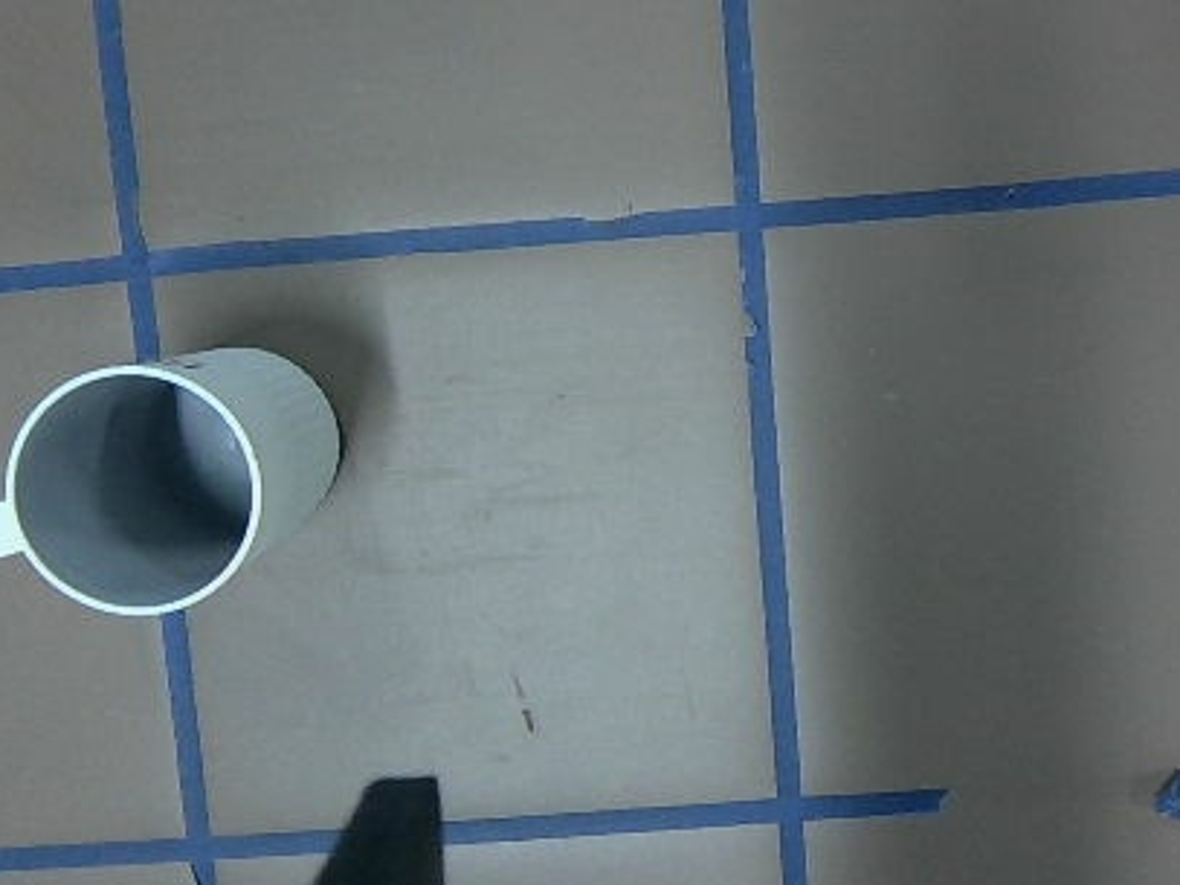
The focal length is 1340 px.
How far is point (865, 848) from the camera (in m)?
0.543
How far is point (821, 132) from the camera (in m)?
0.517
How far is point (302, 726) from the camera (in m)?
0.542
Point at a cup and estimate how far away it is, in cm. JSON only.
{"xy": [155, 471], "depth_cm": 52.3}
